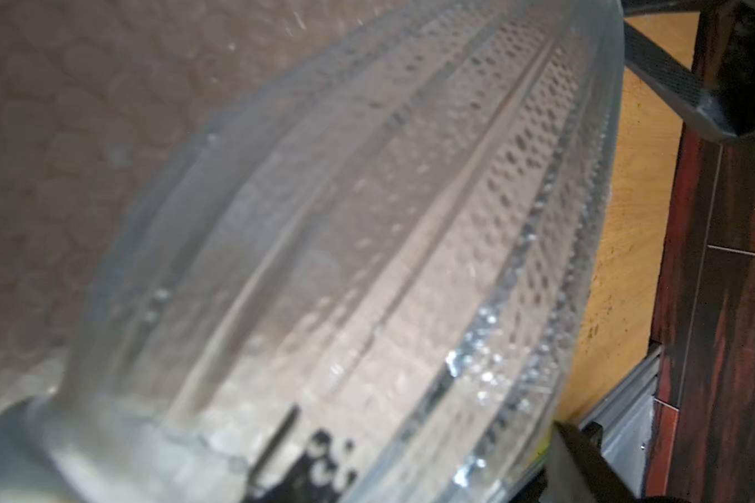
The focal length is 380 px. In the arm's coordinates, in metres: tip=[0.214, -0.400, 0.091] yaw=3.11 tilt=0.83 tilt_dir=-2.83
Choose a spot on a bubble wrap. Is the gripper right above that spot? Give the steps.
Bubble wrap: pixel (81, 17)
Going straight down, the gripper lands at: (284, 335)
Error right in the picture ≈ -0.044 m
Error up in the picture ≈ 0.099 m
Picture right, in the arm's axes = (cos(yaw), sin(yaw)) = (cos(3.11), sin(3.11)) = (-1.000, 0.032)
Picture up, in the arm's axes = (-sin(yaw), cos(yaw)) = (-0.032, -1.000)
Move = error right * picture right + error up * picture up = -0.044 * (-1.000, 0.032) + 0.099 * (-0.032, -1.000) = (0.041, -0.100) m
Target = tip + move = (0.214, -0.400) + (0.041, -0.100) = (0.255, -0.500) m
Distance to move = sqrt(0.041^2 + (-0.100)^2) = 0.108 m
Lined up (within 0.02 m)? 0.108 >= 0.02, so no
